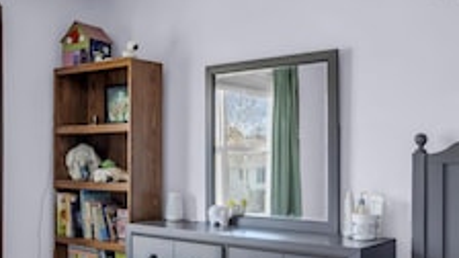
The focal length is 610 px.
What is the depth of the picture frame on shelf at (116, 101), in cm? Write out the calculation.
Edges: (117, 84), (117, 123)
Physical span ≈ 24.7 cm
Span in the image = 123 - 84 = 39 px
Distance from the camera = focal length × physical span / span in the image = 610 × 24.7 / 39 = 386.3 cm
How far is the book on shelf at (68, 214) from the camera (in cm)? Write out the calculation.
Edges: (67, 191), (67, 237)
Physical span ≈ 30.8 cm
Span in the image = 237 - 191 = 46 px
Distance from the camera = focal length × physical span / span in the image = 610 × 30.8 / 46 = 408.4 cm
